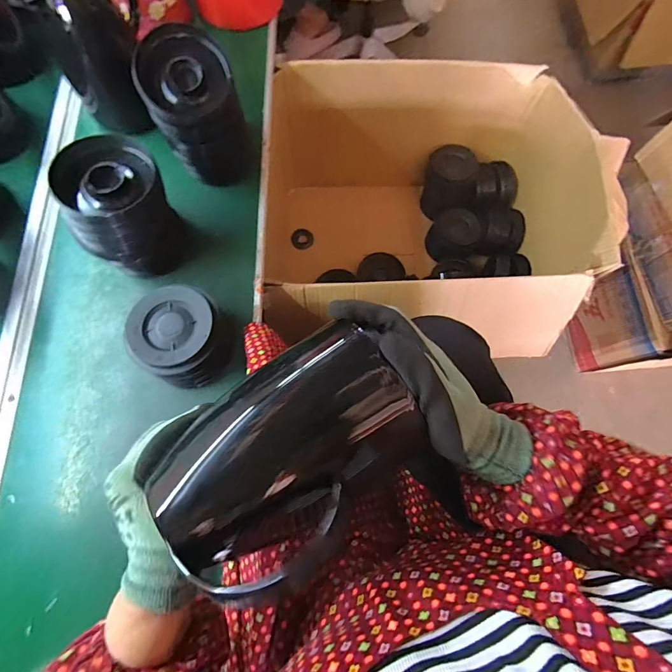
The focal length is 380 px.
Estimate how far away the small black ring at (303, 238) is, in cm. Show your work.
Opposite edges: (290, 239), (314, 239)
Actual span ≈ 6.6 cm
Span in the image = 314 − 290 = 24 px
Depth = focal length × actual span ÷ span in the image = 380 × 6.6 ÷ 24 = 104.5 cm
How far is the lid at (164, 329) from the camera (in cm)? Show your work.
Opposite edges: (124, 329), (214, 329)
Actual span ≈ 11.7 cm
Span in the image = 214 − 124 = 90 px
Depth = focal length × actual span ÷ span in the image = 380 × 11.7 ÷ 90 = 49.4 cm
